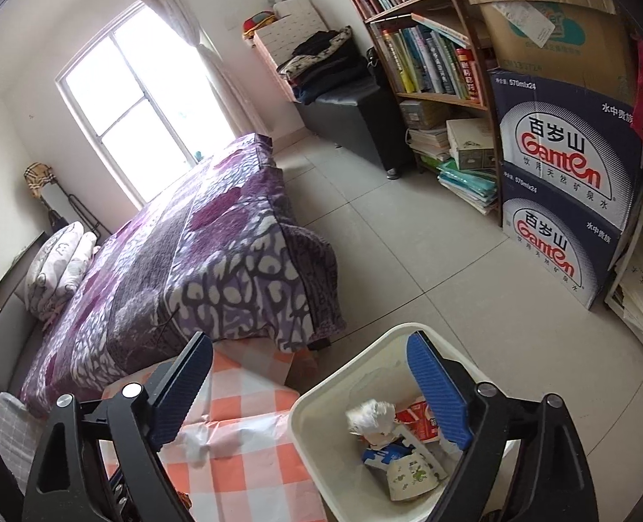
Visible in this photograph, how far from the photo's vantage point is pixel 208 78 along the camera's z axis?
1.692 m

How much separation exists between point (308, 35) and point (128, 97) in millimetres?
1702

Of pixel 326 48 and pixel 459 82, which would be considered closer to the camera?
pixel 459 82

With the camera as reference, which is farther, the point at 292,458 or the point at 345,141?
the point at 345,141

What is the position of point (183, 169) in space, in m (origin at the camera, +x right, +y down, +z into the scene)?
(-1.317, -0.887, 2.230)

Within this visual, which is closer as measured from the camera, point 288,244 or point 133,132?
point 288,244

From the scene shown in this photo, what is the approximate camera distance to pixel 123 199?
81.76 inches

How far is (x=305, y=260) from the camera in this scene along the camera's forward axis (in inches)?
20.16

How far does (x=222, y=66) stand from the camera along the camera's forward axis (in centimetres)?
167.7

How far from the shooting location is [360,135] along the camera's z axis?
1051mm

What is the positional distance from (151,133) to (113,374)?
2.288m

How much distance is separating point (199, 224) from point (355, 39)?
144.5 cm

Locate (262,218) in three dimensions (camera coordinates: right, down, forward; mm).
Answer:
(-120, -88, 537)

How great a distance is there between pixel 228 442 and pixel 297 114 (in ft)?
7.894

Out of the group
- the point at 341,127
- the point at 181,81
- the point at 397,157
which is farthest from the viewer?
the point at 181,81

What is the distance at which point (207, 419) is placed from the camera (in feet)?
1.125

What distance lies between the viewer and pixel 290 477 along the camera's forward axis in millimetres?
242

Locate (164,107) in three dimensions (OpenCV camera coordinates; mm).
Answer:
(-1398, -1394, 1820)

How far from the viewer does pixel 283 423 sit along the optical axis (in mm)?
311

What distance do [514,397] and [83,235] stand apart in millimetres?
2514

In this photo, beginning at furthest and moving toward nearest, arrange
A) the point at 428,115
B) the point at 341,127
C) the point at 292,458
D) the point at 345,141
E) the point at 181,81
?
the point at 181,81 > the point at 345,141 > the point at 341,127 > the point at 428,115 > the point at 292,458

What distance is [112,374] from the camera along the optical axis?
0.515m

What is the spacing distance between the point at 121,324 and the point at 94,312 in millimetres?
334
